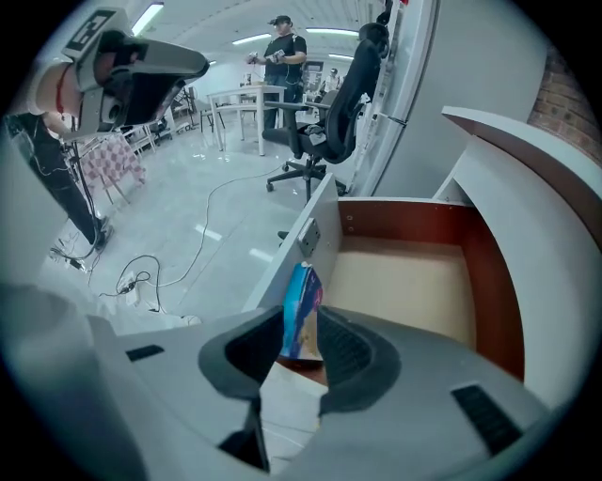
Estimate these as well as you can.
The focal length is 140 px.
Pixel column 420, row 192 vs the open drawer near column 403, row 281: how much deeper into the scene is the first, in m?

0.279

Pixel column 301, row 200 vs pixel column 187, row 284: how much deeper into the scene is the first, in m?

0.448

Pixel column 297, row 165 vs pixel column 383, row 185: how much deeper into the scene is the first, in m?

0.647

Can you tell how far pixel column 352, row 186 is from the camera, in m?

1.073

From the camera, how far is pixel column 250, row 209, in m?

0.963

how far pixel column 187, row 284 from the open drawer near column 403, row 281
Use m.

0.886

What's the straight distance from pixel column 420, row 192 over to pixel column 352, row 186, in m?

0.632

